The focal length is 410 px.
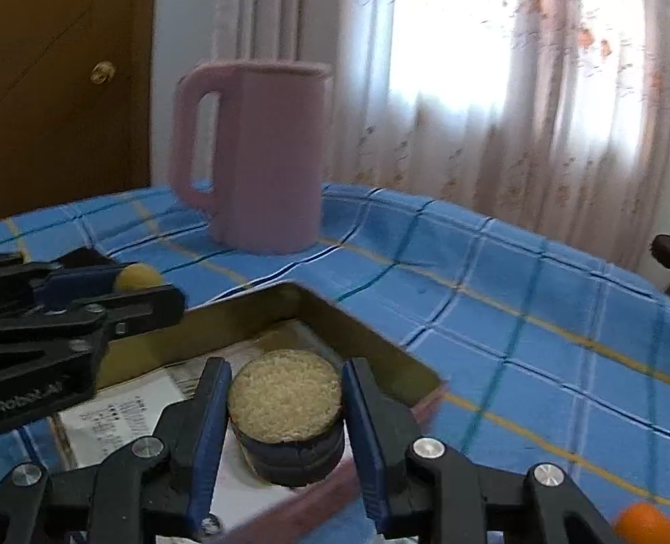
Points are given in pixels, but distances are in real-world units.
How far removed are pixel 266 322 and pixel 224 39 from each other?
2.639 ft

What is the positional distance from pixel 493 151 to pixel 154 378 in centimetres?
138.5

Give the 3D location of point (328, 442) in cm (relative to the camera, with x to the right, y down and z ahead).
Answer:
(-0.1, 4.6, 10.3)

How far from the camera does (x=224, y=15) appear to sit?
2.625 feet

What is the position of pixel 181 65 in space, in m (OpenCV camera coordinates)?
(-0.371, -0.519, 0.881)

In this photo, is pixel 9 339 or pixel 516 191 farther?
pixel 516 191

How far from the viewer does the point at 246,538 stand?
135 mm

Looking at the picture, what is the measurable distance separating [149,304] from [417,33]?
1177 mm

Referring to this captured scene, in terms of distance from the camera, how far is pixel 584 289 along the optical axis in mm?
374

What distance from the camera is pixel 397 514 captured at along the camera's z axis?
0.218 ft

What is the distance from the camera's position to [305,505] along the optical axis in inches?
6.14

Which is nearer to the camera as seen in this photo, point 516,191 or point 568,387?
point 568,387

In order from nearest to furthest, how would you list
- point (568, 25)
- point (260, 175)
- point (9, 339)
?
point (9, 339), point (260, 175), point (568, 25)

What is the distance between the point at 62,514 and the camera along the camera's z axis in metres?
0.057

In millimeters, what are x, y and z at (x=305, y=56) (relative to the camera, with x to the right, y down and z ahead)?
(-63, -559, 960)

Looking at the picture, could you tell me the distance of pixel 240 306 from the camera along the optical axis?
287 millimetres

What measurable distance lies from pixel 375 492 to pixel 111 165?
3.694ft

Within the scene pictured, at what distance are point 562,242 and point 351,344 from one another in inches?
66.91

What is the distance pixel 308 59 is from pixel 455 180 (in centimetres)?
61.5

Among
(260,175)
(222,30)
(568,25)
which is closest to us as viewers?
(260,175)

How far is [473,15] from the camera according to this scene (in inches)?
42.43

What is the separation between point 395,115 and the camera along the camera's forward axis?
1131 millimetres
